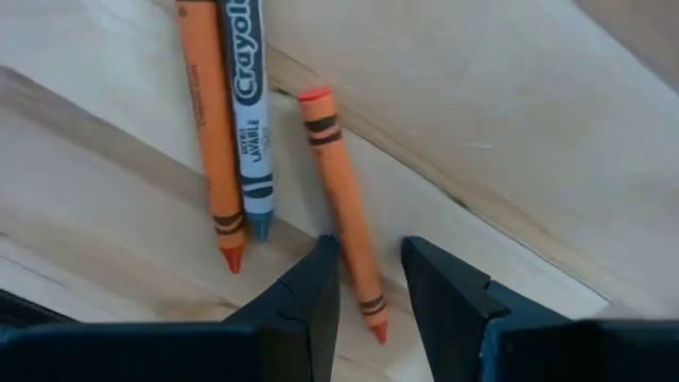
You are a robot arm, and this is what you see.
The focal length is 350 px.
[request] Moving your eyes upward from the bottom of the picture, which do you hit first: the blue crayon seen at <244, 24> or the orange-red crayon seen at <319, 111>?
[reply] the orange-red crayon
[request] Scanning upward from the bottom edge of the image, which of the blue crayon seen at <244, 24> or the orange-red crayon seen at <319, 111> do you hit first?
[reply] the orange-red crayon
